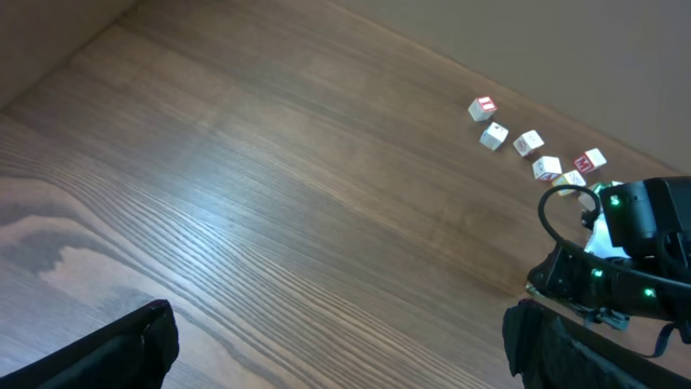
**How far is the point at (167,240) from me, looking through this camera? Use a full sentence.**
Seen from the camera, the point at (167,240) lies at a depth of 460 millimetres.

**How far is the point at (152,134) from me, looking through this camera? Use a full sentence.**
Seen from the camera, the point at (152,134) lies at a depth of 520 millimetres.

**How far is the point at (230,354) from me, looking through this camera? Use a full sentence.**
Seen from the camera, the point at (230,354) lies at a depth of 417 millimetres.

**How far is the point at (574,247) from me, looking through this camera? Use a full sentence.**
Seen from the camera, the point at (574,247) lies at a depth of 398 millimetres.

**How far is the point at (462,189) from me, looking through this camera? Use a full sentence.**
Seen from the camera, the point at (462,189) lies at a depth of 565 millimetres.

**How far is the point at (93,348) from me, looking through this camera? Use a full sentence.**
Seen from the camera, the point at (93,348) lies at a depth of 67 millimetres.

